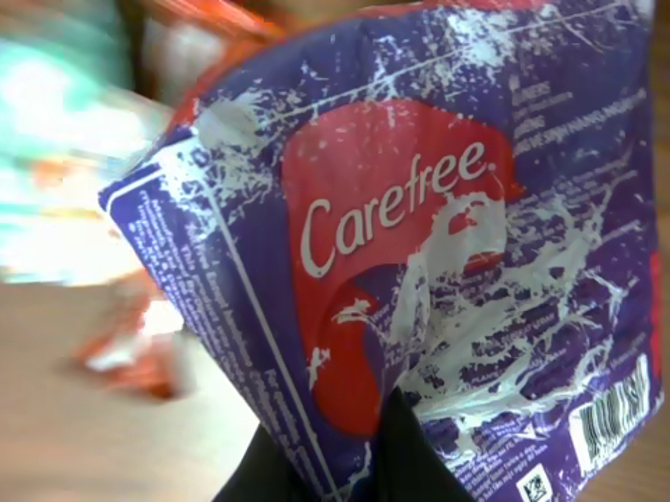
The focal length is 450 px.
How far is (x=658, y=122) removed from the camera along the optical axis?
17.3cm

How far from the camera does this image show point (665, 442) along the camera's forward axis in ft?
0.65

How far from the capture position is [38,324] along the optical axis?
9.52 inches

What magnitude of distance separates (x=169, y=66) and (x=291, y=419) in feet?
0.61

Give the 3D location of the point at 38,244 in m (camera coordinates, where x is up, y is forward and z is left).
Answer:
(0.003, 0.189, 0.126)

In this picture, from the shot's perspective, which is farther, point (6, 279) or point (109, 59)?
point (6, 279)

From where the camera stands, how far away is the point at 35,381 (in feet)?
0.82

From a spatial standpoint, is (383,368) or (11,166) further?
(11,166)

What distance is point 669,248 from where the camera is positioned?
0.595ft

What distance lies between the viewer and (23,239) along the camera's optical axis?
0.19 m

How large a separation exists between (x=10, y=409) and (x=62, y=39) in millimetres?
212

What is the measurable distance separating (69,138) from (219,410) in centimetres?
14.8

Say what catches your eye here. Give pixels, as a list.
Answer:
- striped barcode [617, 412]
- crinkly purple plastic packet [443, 239]

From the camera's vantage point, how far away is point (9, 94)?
0.538 feet

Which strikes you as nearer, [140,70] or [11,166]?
[11,166]

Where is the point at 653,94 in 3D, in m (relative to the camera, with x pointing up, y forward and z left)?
(0.059, 0.171, -0.120)

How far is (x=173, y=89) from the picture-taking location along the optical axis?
0.20m

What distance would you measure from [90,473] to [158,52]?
9.24 inches
